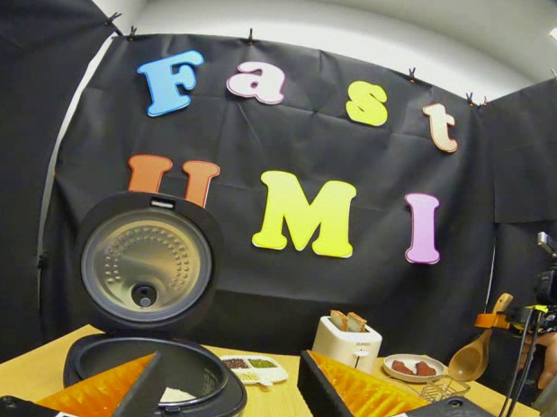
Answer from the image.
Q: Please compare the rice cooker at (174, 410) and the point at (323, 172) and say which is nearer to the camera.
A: the rice cooker at (174, 410)
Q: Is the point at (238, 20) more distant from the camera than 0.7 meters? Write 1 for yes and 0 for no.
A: 1
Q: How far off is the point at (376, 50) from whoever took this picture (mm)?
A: 1182 millimeters
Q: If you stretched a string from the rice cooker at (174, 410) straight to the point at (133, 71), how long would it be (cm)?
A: 123.5 centimeters
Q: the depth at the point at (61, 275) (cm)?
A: 73.3 centimeters
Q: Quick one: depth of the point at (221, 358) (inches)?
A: 24.4 inches
